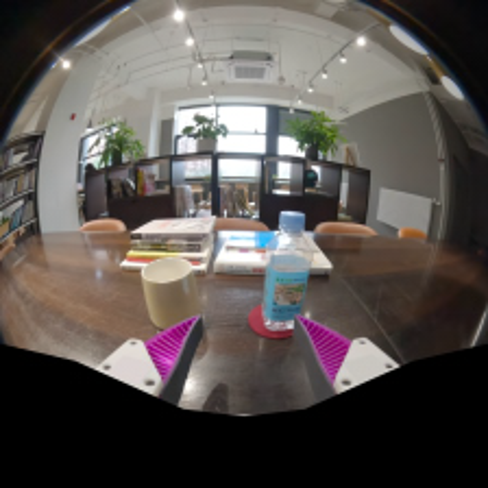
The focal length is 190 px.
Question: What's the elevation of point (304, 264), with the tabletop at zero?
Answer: 11.5 cm

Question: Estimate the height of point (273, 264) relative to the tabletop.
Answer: 11.3 cm

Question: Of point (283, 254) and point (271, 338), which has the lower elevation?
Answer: point (271, 338)

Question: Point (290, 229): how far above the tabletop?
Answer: 15.7 cm

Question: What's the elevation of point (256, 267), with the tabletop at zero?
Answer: 1.9 cm

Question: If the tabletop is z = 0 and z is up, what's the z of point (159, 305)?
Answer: 5.1 cm

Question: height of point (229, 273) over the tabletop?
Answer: 0.0 cm

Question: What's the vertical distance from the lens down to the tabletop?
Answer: 21.4 cm

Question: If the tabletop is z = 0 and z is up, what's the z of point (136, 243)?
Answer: 5.4 cm

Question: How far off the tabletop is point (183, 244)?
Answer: 5.2 cm

